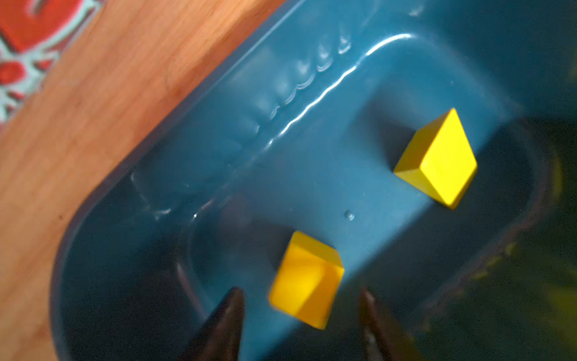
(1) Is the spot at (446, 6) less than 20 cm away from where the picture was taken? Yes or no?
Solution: yes
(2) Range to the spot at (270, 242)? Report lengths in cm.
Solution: That's 14.3 cm.
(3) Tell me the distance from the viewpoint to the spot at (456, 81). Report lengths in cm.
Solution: About 12.8 cm.
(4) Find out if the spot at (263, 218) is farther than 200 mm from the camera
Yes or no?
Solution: no
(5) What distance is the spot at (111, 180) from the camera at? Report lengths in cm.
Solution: 9.2 cm from the camera.
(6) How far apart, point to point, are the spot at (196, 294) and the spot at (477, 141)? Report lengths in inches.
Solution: Roughly 7.6 in.
